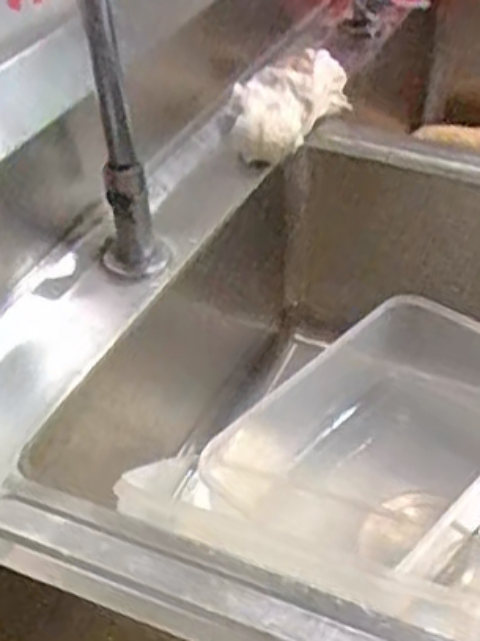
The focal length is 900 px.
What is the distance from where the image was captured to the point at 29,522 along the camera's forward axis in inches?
18.48

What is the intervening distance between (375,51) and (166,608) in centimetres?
75.0

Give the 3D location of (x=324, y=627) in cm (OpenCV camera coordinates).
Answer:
(3.9, 14.2, 41.1)

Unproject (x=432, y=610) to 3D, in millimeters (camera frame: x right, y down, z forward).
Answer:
(111, 168, 511)

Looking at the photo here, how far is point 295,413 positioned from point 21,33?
1.176 ft

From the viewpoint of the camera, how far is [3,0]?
0.600 metres

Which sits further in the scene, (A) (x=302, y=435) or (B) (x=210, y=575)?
(A) (x=302, y=435)

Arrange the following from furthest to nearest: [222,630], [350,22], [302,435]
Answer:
[350,22]
[302,435]
[222,630]

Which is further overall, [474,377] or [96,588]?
[474,377]

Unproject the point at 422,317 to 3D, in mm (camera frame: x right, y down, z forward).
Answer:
(155, -3, 753)

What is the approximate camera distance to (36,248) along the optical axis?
0.709 metres

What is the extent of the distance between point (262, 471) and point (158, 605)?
0.287 m

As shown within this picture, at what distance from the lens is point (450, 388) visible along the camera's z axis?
30.67 inches

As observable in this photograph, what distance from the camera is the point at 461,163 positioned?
2.411ft

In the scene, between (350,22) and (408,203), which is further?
(350,22)

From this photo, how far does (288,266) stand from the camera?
82.9 centimetres

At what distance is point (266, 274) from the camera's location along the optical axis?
2.686 feet

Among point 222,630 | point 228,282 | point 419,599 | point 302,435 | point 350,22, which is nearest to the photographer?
point 222,630

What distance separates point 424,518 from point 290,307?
25.1 cm

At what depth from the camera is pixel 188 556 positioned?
448 mm

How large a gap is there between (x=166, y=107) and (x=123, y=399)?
10.26 inches

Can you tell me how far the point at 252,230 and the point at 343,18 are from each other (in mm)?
334

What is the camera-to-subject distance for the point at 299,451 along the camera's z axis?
2.387 feet
